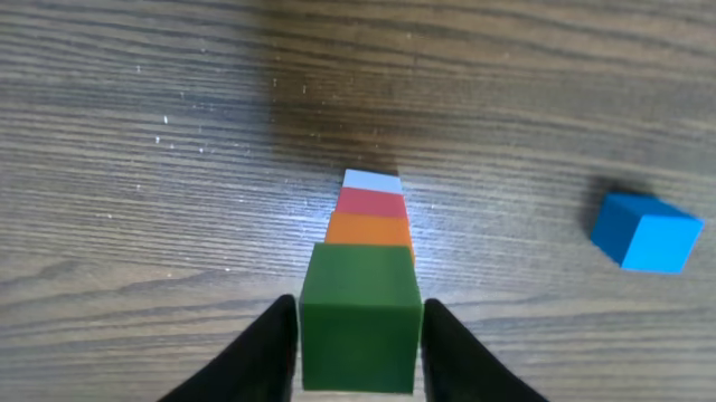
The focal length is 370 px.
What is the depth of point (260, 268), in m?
0.195
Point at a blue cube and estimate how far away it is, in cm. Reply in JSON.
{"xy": [647, 232], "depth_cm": 15.2}
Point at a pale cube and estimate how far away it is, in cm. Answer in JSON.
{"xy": [371, 180], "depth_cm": 16.4}
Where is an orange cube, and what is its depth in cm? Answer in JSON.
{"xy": [371, 230], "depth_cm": 11.6}
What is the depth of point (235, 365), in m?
0.067
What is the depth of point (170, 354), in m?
0.219
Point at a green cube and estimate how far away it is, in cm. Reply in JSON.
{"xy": [360, 318], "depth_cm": 8.1}
